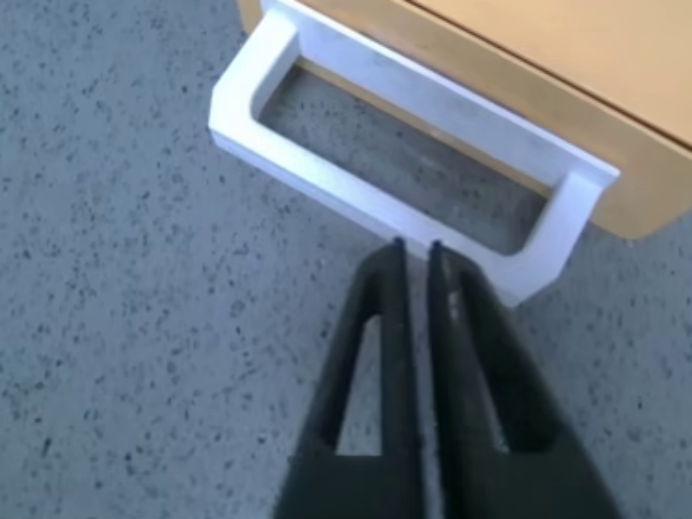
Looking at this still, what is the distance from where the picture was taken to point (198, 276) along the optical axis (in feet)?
0.842

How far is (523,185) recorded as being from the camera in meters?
0.259

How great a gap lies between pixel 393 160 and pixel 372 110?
0.026 metres

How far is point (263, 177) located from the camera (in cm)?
27.0

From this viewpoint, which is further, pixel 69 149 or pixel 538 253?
pixel 69 149

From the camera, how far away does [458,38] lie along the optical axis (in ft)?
0.668

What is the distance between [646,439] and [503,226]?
10.6 centimetres

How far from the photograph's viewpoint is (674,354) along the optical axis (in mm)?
247

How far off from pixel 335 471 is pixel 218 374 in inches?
7.25

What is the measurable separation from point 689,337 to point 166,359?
0.719ft

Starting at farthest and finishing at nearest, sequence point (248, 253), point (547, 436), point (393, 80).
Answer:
point (248, 253), point (393, 80), point (547, 436)

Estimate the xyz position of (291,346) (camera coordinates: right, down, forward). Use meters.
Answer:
(-0.022, 0.036, 0.248)

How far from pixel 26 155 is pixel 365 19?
16.1 centimetres

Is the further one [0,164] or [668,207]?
[0,164]

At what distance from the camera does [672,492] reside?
0.758ft

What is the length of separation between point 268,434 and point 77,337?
88mm

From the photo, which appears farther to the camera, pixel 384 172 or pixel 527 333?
pixel 384 172

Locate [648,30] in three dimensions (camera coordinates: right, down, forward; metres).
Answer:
(0.104, -0.078, 0.206)

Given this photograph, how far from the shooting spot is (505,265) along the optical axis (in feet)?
0.703

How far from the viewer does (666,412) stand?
24.0 cm

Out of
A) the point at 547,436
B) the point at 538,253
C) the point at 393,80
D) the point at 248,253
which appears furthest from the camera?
the point at 248,253

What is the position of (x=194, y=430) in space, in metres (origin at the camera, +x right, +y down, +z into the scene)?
(-0.060, 0.068, 0.238)

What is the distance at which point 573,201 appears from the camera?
0.220m
